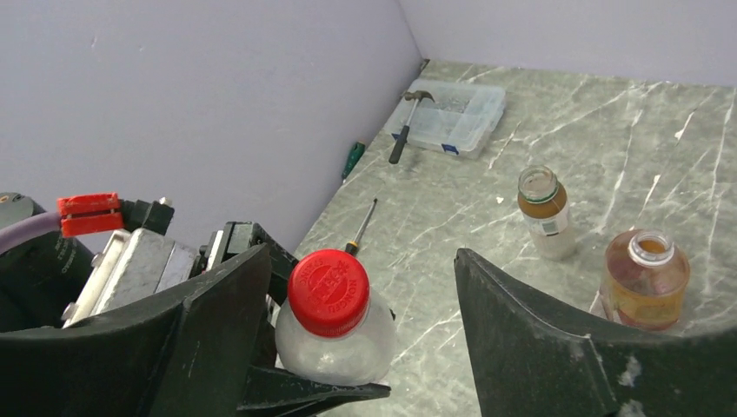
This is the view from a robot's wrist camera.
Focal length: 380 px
If I push the short bottle seen at x=542, y=218 from its left side, will it move away from the centre or toward the centre of the photo? -> away from the centre
Suppose you stand behind the camera facing the same way. Which shoulder, left or right, is the short bottle seen at x=542, y=218 farther from? -> left
Which thirds line could the amber bottle seen at x=643, y=282 reach without crossing the centre of the frame: left or right? -> right
